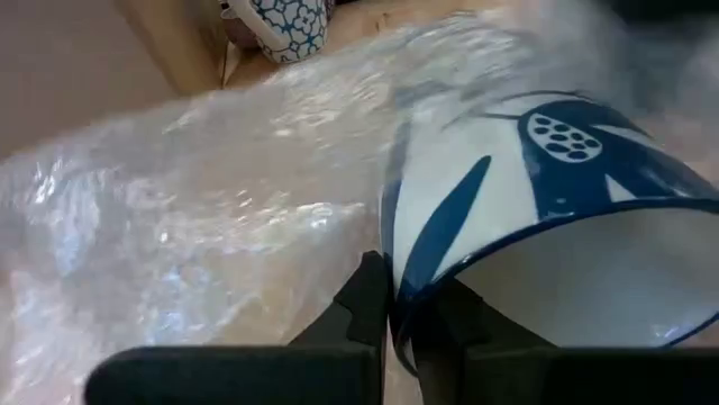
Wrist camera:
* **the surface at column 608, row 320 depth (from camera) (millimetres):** 116
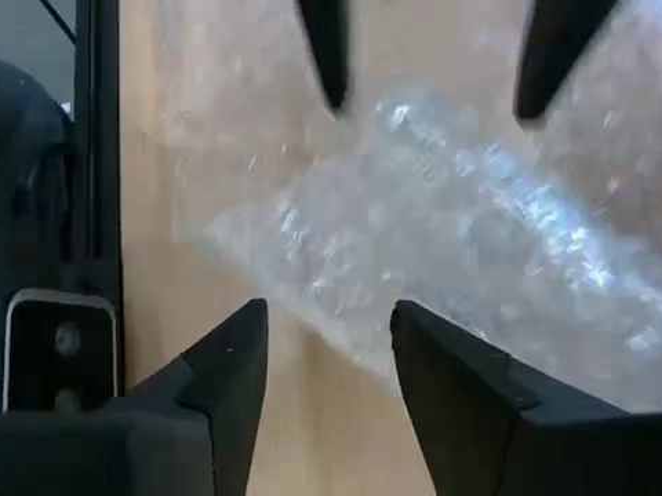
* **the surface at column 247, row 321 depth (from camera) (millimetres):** 88
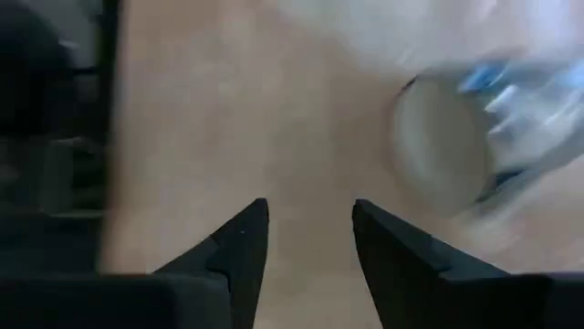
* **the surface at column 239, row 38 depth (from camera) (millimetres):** 230
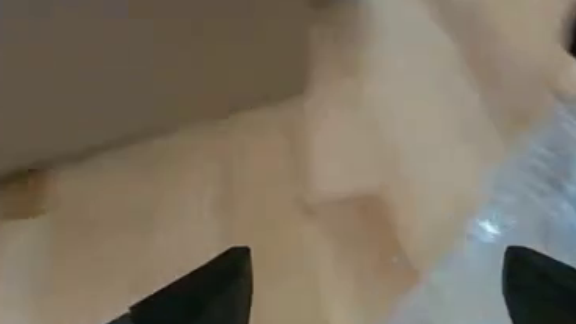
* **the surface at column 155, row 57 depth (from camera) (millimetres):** 283
